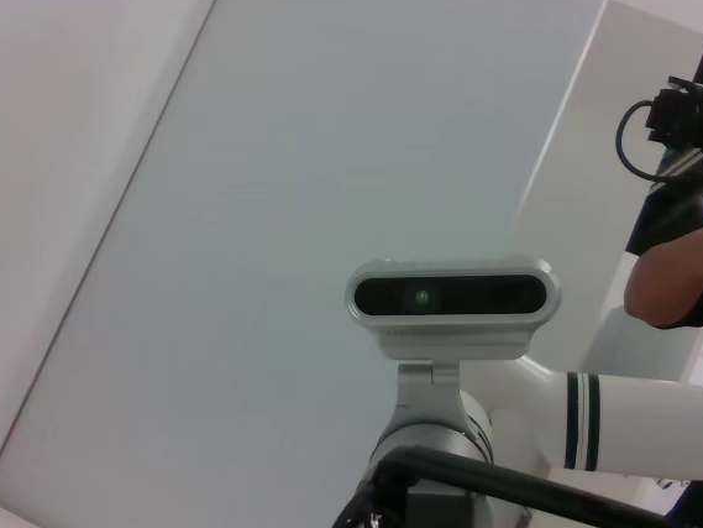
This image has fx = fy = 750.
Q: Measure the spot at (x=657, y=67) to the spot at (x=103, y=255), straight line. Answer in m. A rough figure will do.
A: 1.64m
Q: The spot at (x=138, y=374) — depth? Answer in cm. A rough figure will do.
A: 75cm
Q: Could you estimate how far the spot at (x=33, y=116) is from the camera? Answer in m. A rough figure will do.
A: 0.61m
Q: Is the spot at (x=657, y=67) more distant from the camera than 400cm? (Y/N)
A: N
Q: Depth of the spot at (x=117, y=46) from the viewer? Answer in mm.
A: 684mm
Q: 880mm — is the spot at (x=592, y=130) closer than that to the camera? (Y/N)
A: N
